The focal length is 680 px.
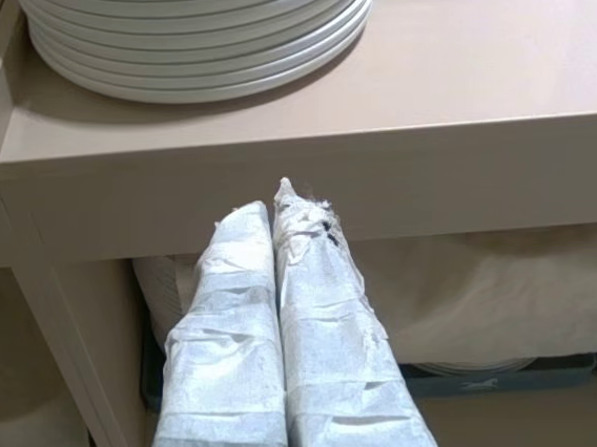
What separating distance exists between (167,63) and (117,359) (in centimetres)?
35.2

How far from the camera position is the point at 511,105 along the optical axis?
408 millimetres

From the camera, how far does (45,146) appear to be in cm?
38.5

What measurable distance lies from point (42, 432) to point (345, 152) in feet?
1.670

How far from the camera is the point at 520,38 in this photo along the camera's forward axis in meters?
0.453

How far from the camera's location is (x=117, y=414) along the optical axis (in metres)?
0.623

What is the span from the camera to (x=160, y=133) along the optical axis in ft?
1.285

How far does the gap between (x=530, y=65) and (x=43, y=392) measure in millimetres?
585

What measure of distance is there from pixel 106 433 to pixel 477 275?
1.285 feet

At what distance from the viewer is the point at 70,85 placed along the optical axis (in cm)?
42.2

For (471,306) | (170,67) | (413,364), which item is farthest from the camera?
(413,364)

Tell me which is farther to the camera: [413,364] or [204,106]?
[413,364]

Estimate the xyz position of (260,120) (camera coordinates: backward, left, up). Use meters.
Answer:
(-0.400, 0.024, 0.060)

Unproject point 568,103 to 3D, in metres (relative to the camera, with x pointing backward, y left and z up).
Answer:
(-0.409, -0.152, 0.068)

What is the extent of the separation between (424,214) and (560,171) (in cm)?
8.4

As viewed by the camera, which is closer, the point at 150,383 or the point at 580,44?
the point at 580,44

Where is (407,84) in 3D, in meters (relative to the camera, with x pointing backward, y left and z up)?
(-0.422, -0.063, 0.083)

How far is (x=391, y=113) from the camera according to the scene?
15.88 inches

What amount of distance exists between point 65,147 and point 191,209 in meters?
0.085

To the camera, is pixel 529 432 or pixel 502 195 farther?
pixel 529 432

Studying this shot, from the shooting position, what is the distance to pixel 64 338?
0.522 m

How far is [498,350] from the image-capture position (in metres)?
0.760

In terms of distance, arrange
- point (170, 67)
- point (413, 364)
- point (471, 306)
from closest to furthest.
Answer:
point (170, 67) < point (471, 306) < point (413, 364)
